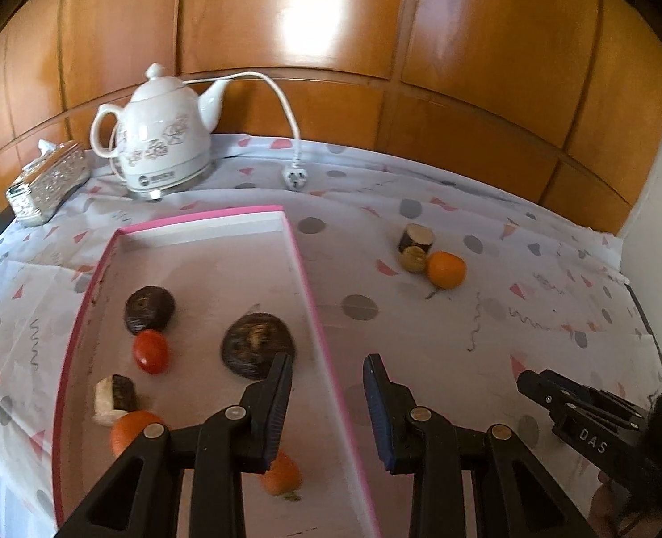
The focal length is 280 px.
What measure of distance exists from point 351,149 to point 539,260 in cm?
35.7

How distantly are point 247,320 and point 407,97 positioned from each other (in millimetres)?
432

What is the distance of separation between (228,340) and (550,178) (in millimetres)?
653

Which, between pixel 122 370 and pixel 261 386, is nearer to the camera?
pixel 261 386

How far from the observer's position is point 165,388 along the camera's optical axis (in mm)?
148

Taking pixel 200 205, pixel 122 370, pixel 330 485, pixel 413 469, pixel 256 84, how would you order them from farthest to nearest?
pixel 256 84
pixel 200 205
pixel 122 370
pixel 330 485
pixel 413 469

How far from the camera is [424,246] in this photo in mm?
275

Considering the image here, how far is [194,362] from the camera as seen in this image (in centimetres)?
16.6

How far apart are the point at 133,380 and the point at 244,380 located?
8.5cm

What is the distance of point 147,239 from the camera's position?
239mm

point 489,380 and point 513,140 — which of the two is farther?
point 513,140

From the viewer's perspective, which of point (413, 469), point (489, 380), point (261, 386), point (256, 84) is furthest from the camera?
point (256, 84)

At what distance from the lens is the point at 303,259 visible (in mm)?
258

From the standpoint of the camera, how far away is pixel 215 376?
16.2cm

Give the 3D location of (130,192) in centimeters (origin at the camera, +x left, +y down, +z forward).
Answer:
(31.0, -12.5, 33.2)

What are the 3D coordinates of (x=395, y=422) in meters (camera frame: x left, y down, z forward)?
(-0.020, 0.046, 0.072)

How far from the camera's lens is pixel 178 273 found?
224 millimetres

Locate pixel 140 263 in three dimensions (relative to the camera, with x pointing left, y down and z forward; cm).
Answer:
(19.0, -0.8, 22.6)

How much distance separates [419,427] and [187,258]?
0.244m

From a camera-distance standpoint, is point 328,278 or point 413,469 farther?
point 328,278

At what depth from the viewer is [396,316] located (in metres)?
0.225

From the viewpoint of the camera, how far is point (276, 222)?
272 millimetres
